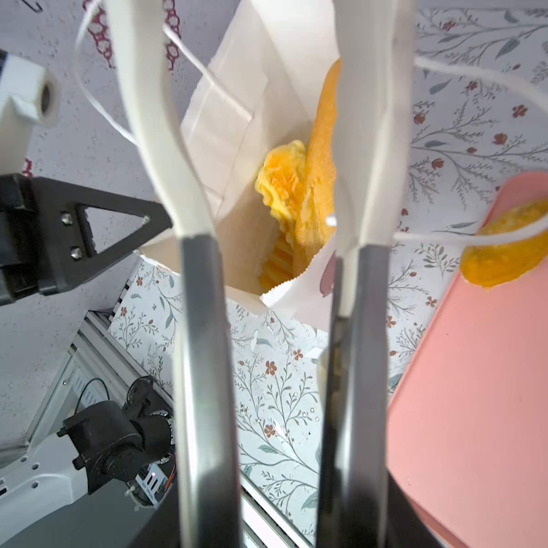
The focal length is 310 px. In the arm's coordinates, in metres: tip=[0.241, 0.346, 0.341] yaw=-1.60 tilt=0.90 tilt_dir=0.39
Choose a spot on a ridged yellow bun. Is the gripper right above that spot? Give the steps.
Ridged yellow bun: pixel (284, 185)
Spot straight below the gripper: (404, 395)
Error right in the picture ≈ -0.058 m
Error up in the picture ≈ 0.169 m
Picture right, in the arm's axes = (cos(yaw), sin(yaw)) = (cos(-1.60), sin(-1.60)) = (-0.029, -1.000)
Picture up, in the arm's axes = (-sin(yaw), cos(yaw)) = (1.000, -0.029)
Move = error right * picture right + error up * picture up = -0.058 * (-0.029, -1.000) + 0.169 * (1.000, -0.029) = (0.171, 0.053) m
Goal = tip + move = (0.241, 0.346) + (0.171, 0.053) = (0.412, 0.399) m
Distance to move = sqrt(0.171^2 + 0.053^2) = 0.179 m
Lined up (within 0.02 m)? 0.179 >= 0.02, so no
